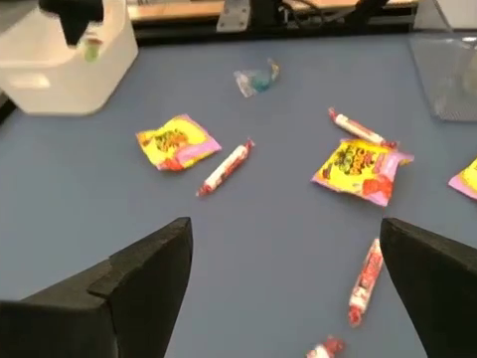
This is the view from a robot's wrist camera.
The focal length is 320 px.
From the jaws, how far left or right is the sticks at 224,168 in metres?
=> It's 0.046 meters left.
Where along the depth axis is the sticks at 224,168, counting from the camera in metres?
=> It's 0.336 meters away.
